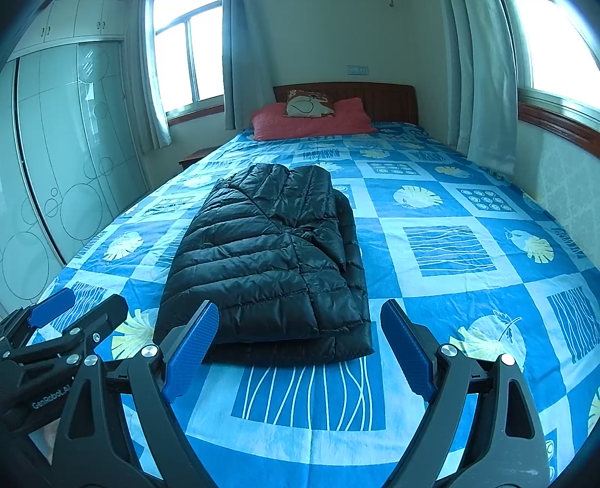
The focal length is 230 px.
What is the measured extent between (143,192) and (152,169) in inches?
11.35

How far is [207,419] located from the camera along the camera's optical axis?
181 mm

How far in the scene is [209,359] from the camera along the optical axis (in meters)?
0.247

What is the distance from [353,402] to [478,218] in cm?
51.7

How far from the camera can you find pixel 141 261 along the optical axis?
0.414 meters

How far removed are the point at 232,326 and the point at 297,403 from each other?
0.108 metres

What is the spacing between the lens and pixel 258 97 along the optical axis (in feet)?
5.248

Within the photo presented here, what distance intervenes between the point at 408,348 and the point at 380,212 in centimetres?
46.9

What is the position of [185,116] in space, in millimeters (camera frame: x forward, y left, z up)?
(1801, 1134, 1253)

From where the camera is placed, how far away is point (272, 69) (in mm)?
1510

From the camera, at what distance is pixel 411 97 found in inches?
57.65

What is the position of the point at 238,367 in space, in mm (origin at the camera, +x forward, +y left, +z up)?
(239, 74, -146)

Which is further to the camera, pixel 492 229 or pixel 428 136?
pixel 428 136

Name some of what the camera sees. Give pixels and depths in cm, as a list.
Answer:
- bed (469, 300): 27.8 cm
- black quilted puffer jacket (274, 259): 24.7 cm
- wooden headboard (375, 100): 152.9 cm

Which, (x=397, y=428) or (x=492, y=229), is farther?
(x=492, y=229)

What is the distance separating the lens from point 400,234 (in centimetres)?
43.3

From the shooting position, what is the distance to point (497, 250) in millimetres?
346

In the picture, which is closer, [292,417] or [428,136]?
[292,417]
